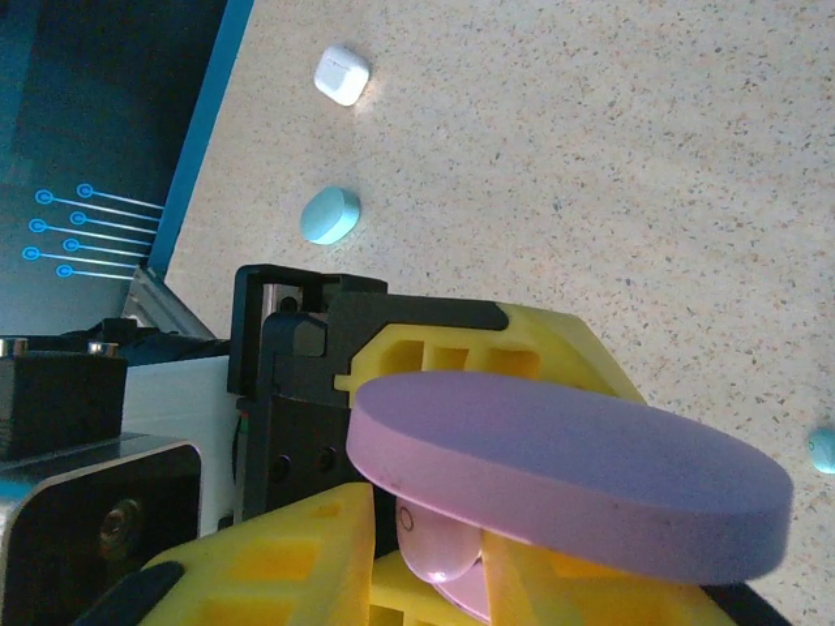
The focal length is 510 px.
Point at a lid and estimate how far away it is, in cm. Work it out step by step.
Position in the image: (573, 471)
Opposite edges: (352, 412), (788, 529)
Apparent span = sqrt((788 - 352)^2 + (529 - 412)^2) = 451 px
True span ≈ 5.4 cm
Depth = focal length * true span / apparent span = 510 * 5.4 / 451 = 6.1 cm
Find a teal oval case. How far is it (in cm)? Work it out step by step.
Position in the image: (329, 215)
Opposite edges: (306, 239), (354, 191)
Apparent span = sqrt((354 - 306)^2 + (239 - 191)^2) = 68 px
True span ≈ 6.1 cm
Depth = focal length * true span / apparent span = 510 * 6.1 / 68 = 45.8 cm
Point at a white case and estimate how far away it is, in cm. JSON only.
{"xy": [339, 74], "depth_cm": 45.5}
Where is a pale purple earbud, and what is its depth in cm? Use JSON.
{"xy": [444, 548], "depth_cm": 9.3}
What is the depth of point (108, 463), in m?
0.082
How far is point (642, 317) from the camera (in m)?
0.314
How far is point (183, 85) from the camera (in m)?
0.641
